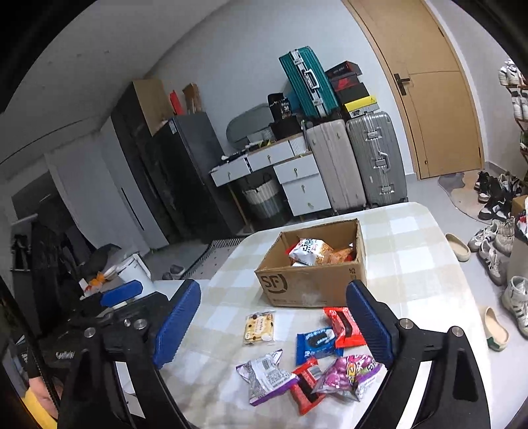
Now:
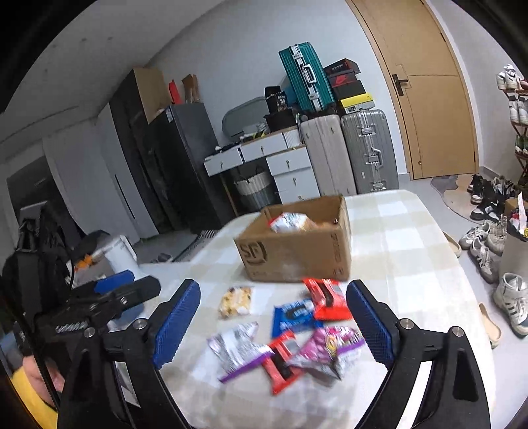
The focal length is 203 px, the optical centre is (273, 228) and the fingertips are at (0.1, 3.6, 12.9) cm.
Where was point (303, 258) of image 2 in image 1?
[322, 288]
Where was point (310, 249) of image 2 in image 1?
[329, 280]
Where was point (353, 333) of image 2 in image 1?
[370, 360]
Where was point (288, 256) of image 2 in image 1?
[308, 286]
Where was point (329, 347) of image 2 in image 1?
[349, 374]
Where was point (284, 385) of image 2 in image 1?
[310, 407]
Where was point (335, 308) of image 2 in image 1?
[353, 337]
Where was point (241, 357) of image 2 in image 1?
[271, 384]
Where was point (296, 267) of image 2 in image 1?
[315, 296]
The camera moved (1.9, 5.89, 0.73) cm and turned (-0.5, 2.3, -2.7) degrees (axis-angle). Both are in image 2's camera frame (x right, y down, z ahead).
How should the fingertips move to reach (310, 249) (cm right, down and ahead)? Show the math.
Same point in image 1: (329, 280)
Lens distortion: too large to triangulate
Estimated depth ≈ 33.4 cm
Right of the camera = (x - centre x) · depth / focal length = (310 - 273) · 33.4 / 203 = 6.1 cm
Down from the camera = (y - centre y) · depth / focal length = (249 - 228) · 33.4 / 203 = 3.5 cm
From the fingertips = (right, down, depth) - fingertips = (6.1, 3.5, 33.4) - (0.1, 3.6, 12.9) = (6.0, -0.1, 20.5) cm
Between the fingers? no
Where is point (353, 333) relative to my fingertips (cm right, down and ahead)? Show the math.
Same point in image 1: (370, 360)
Lens distortion: too large to triangulate
Estimated depth ≈ 22.7 cm
Right of the camera ≈ 10.6 cm
Down from the camera ≈ 13.9 cm
From the fingertips = (right, down, depth) - fingertips = (10.6, 13.9, 22.7) - (0.1, 3.6, 12.9) = (10.5, 10.3, 9.8) cm
Between the fingers? no
